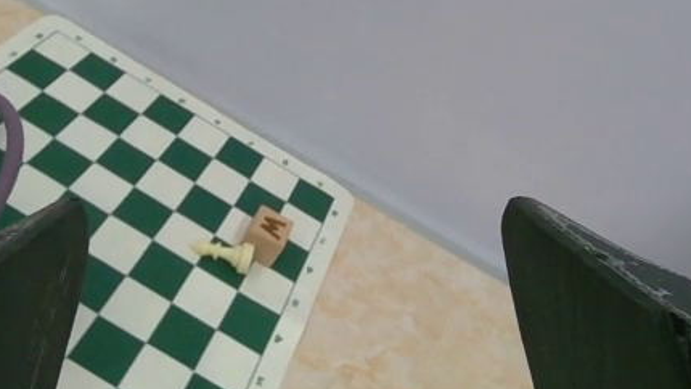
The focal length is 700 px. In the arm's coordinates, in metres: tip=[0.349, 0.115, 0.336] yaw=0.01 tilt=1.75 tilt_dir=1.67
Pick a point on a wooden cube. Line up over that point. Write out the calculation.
Wooden cube: at (269, 232)
Where the gripper would land: below the picture
Offset right in the picture ~ 0.100 m
Offset up in the picture ~ 0.269 m
Picture right, in the arm's axes = (cos(yaw), sin(yaw)) = (cos(0.01), sin(0.01)) = (1.000, 0.010)
Picture up, in the arm's axes = (-sin(yaw), cos(yaw)) = (-0.010, 1.000)
Move = offset right * picture right + offset up * picture up = 0.100 * (1.000, 0.010) + 0.269 * (-0.010, 1.000) = (0.097, 0.270) m
New position = tip + move = (0.349, 0.115) + (0.097, 0.270) = (0.446, 0.385) m
Length of the move = sqrt(0.097**2 + 0.270**2) = 0.287 m
Lined up to begin with (within 0.02 m)? 0.287 >= 0.02, so no
